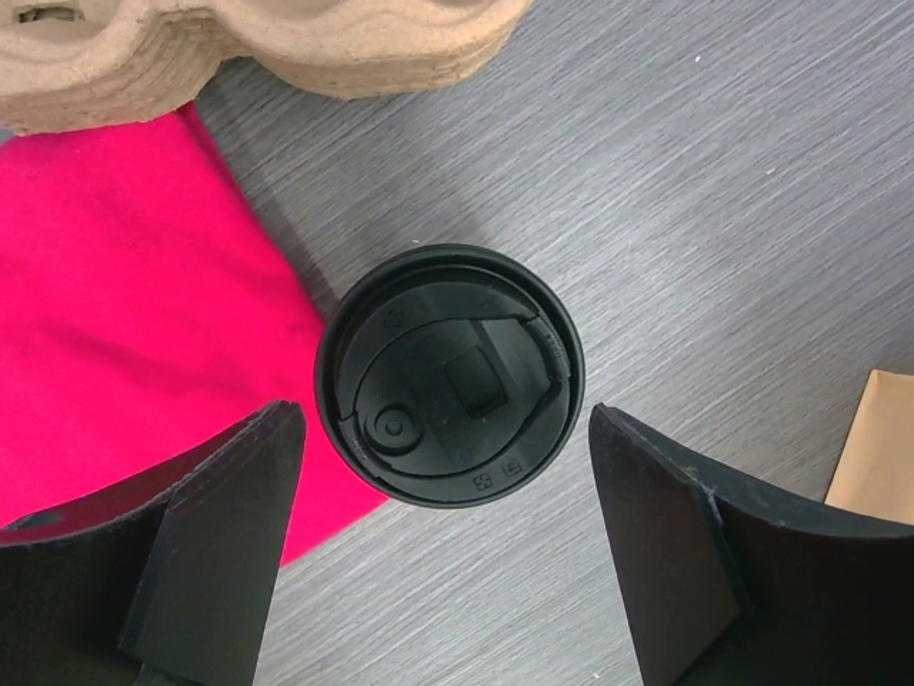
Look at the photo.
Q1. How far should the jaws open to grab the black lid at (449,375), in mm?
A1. 82 millimeters

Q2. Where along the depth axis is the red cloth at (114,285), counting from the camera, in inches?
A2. 9.2 inches

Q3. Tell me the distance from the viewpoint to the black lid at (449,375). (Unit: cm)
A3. 16.8 centimeters

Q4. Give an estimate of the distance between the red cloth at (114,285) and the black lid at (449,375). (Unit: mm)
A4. 159 millimeters

